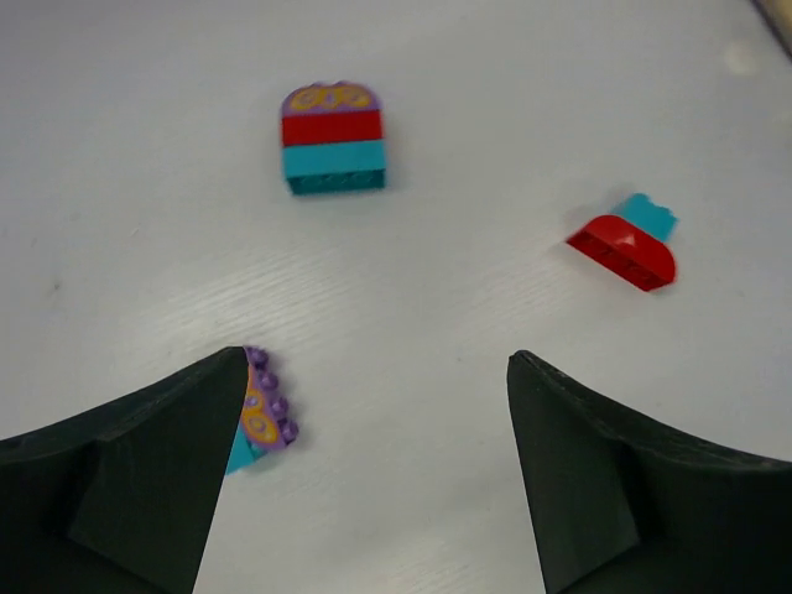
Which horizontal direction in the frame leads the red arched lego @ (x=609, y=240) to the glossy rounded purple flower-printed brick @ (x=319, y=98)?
left
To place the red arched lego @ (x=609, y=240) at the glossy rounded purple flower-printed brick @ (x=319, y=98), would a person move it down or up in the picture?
up
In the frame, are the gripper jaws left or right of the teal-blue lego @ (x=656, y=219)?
left
